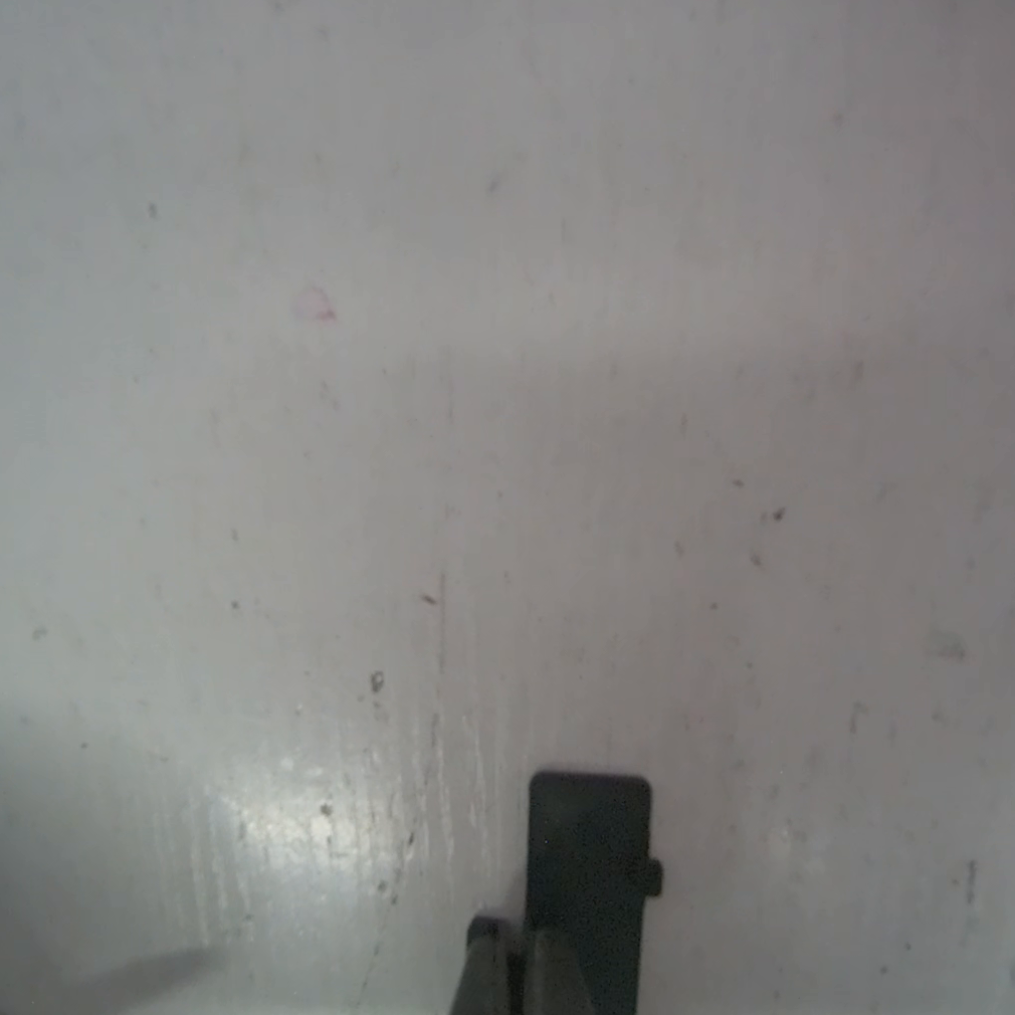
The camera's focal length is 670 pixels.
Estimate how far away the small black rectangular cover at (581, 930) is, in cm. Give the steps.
Physical size ~ 1.6 cm
Opposite edges: (523, 928), (643, 934)
Size in the image = sqrt((643 - 523)**2 + (934 - 928)**2) = 120 px
Depth = focal length * physical size / size in the image = 670 * 1.6 / 120 = 8.9 cm
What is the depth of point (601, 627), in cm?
8.9
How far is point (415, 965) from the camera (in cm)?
9.8
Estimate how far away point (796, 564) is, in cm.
8.5
